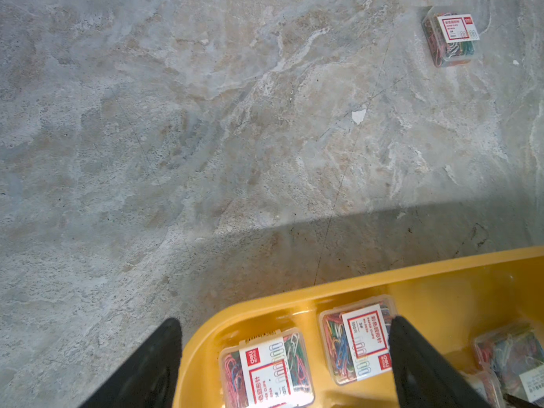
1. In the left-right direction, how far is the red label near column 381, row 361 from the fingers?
7.9 centimeters right
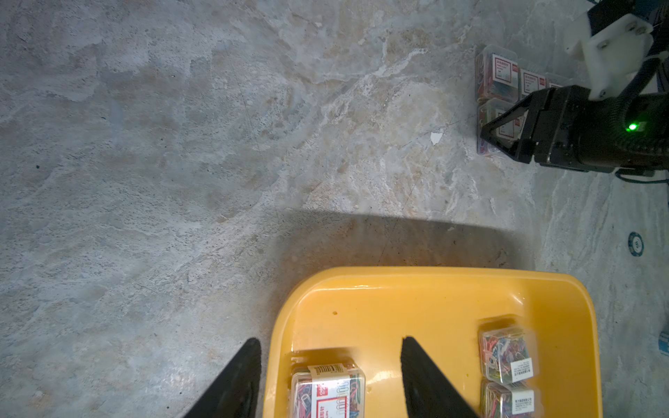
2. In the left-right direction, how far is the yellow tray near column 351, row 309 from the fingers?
2.2 centimeters right
